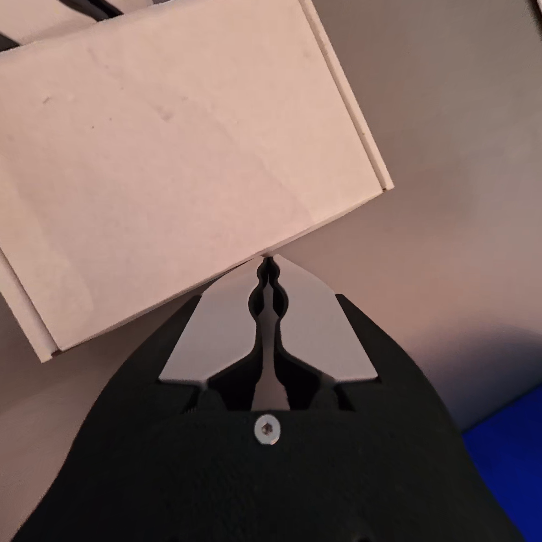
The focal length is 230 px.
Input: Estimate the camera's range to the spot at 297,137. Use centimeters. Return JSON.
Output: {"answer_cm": 9.7}
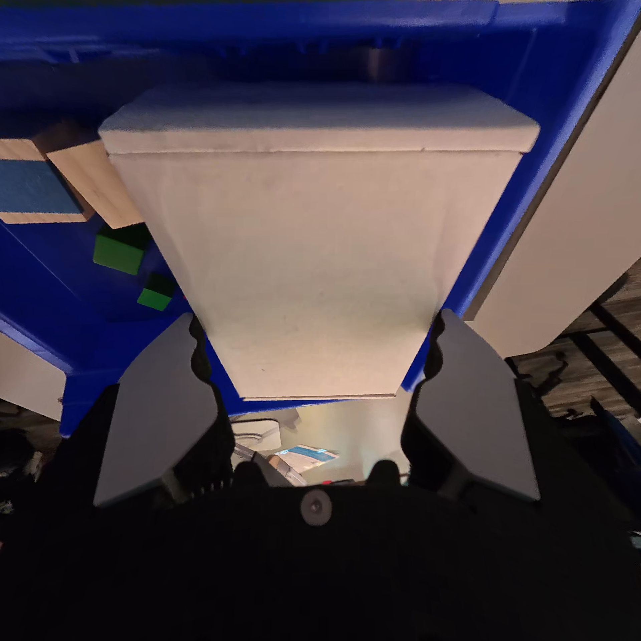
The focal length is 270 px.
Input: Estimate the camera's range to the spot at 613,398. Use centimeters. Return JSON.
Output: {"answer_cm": 324.8}
